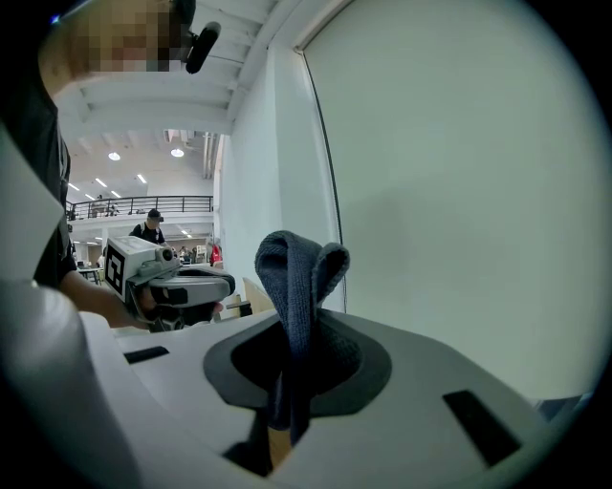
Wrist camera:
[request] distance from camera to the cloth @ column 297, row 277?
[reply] roughly 8.6 centimetres
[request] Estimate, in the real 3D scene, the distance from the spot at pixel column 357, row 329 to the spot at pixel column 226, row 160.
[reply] roughly 244.1 centimetres
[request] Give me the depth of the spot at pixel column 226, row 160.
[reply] roughly 179.2 centimetres
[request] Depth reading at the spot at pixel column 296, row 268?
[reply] roughly 8.8 centimetres
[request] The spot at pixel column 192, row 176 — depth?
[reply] roughly 612.7 centimetres
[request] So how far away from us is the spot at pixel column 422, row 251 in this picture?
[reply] roughly 31.0 centimetres
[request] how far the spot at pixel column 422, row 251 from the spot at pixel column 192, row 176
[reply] roughly 933.6 centimetres
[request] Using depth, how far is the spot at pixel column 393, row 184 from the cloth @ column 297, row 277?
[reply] roughly 42.3 centimetres
